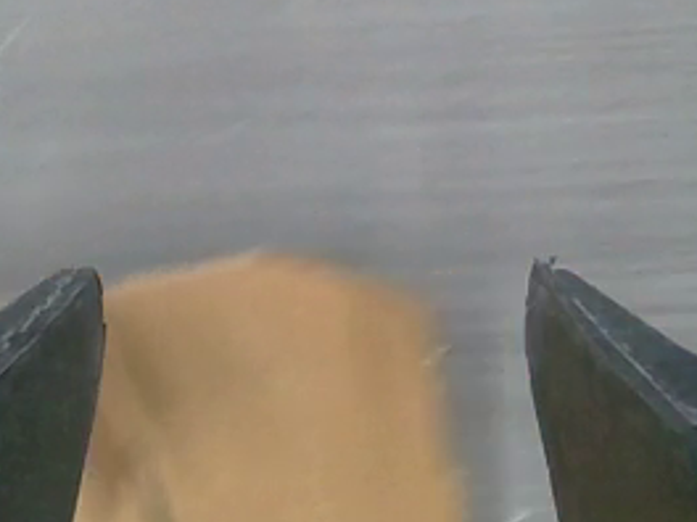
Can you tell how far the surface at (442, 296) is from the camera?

roughly 453 millimetres

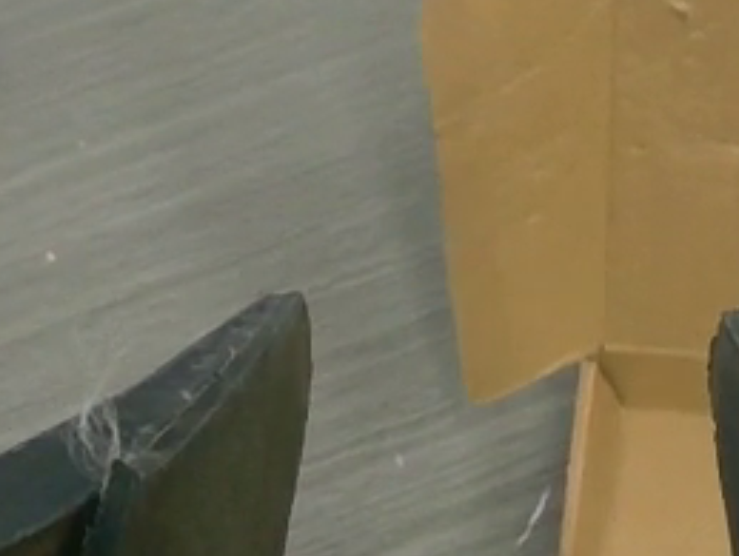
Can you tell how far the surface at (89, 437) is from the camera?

roughly 102 millimetres

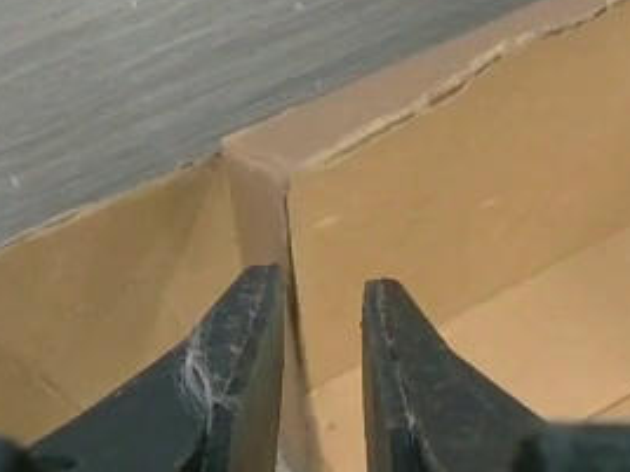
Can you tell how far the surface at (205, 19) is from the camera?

roughly 381 millimetres

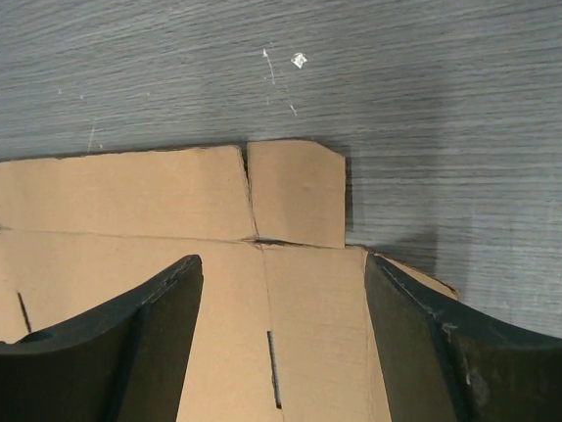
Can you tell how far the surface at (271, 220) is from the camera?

roughly 224 millimetres

